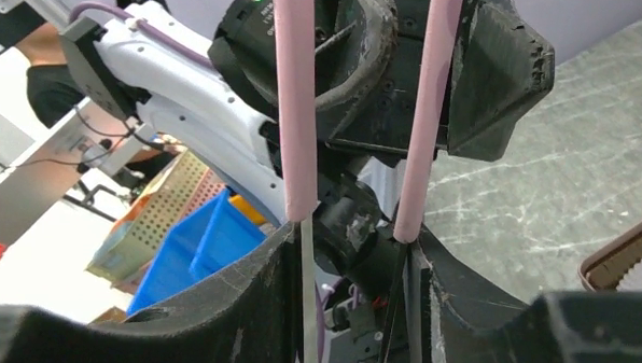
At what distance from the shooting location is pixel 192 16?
72.1 cm

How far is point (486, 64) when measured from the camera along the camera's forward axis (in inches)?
6.11

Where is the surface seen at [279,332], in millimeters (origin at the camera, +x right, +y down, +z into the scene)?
(-9, 35, 111)

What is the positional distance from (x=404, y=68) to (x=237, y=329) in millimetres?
144

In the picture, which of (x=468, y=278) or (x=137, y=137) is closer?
(x=468, y=278)

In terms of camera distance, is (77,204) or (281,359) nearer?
(281,359)

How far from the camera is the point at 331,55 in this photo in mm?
176

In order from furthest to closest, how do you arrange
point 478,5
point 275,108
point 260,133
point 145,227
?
point 145,227 > point 260,133 > point 275,108 > point 478,5

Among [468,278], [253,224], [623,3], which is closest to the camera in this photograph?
[468,278]

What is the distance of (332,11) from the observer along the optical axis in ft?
0.61

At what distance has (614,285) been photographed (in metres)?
0.33

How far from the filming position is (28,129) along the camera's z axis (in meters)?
3.06

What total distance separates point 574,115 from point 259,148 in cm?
39.7

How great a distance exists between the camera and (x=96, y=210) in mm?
2725

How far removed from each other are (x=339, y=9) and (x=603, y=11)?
1.891 ft

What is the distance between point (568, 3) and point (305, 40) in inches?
24.85

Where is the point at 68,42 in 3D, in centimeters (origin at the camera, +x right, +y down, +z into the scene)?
(-20.4, -11.3, 40.2)

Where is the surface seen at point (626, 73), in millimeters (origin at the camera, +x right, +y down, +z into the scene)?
(368, -130, 520)

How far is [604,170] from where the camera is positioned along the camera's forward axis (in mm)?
444

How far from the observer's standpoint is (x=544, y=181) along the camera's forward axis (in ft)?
1.62

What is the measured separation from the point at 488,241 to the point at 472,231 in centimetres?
3.1

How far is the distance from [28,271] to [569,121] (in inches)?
102.90

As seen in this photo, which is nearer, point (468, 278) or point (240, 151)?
point (468, 278)
